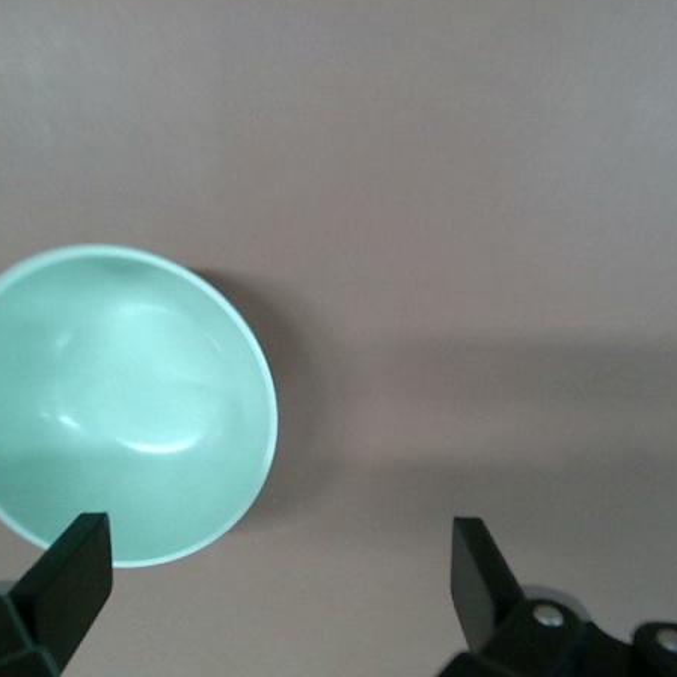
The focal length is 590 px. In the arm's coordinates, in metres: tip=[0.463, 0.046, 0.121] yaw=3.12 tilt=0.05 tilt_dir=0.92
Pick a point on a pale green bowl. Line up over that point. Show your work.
Pale green bowl: pixel (107, 386)
Where the gripper would land: (307, 400)
Error right in the image ≈ -0.098 m
Error up in the image ≈ 0.008 m
Image right, in the arm's axes = (cos(yaw), sin(yaw)) = (cos(3.12), sin(3.12)) = (-1.000, 0.022)
Image up, in the arm's axes = (-sin(yaw), cos(yaw)) = (-0.022, -1.000)
Move = error right × image right + error up × image up = -0.098 × (-1.000, 0.022) + 0.008 × (-0.022, -1.000) = (0.098, -0.010) m
Goal = tip + move = (0.463, 0.046) + (0.098, -0.010) = (0.561, 0.036) m
Length of the move = √(0.098² + (-0.010)²) = 0.099 m
Lined up before moving (within 0.02 m)? 0.099 ≥ 0.02, so no
